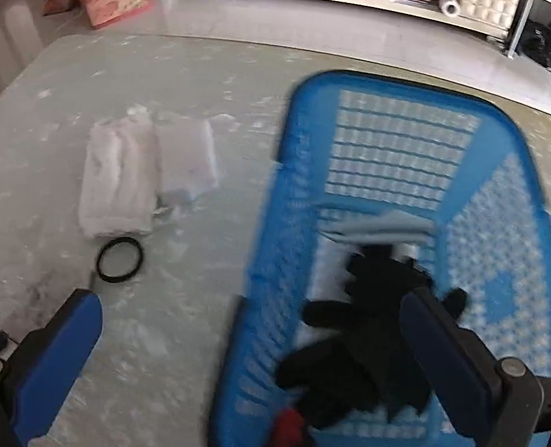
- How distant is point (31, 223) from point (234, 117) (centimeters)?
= 27
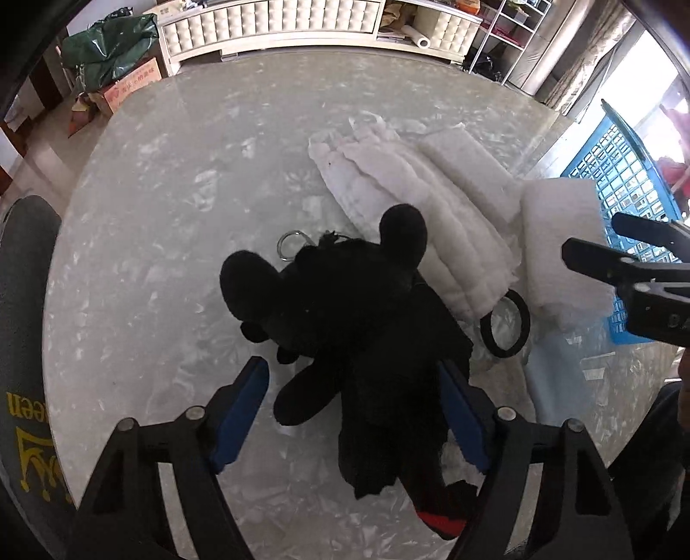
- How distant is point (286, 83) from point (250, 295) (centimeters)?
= 26
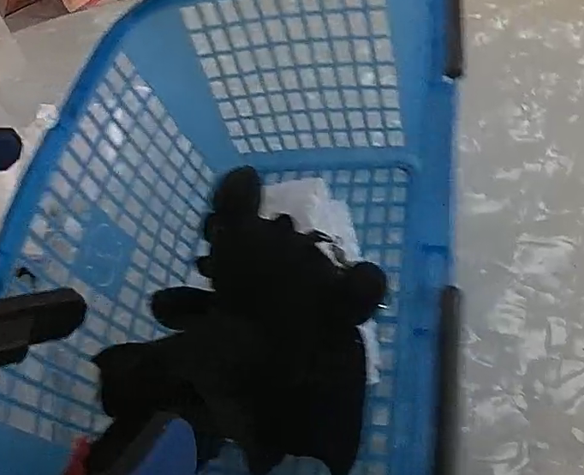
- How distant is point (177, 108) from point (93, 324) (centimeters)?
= 13
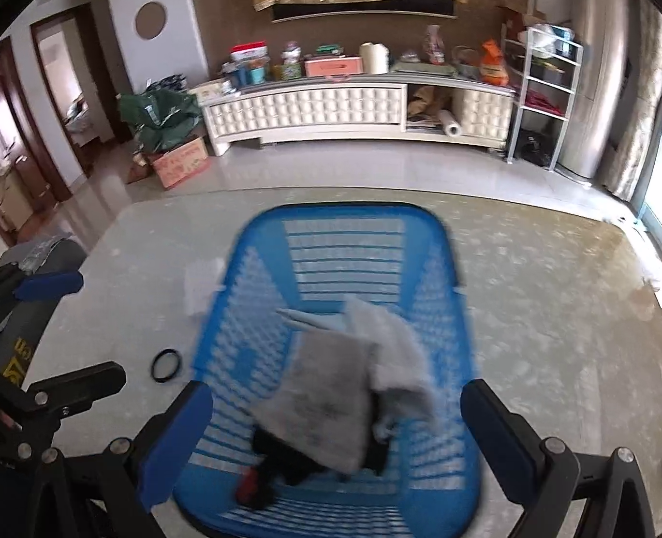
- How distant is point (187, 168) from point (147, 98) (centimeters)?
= 55
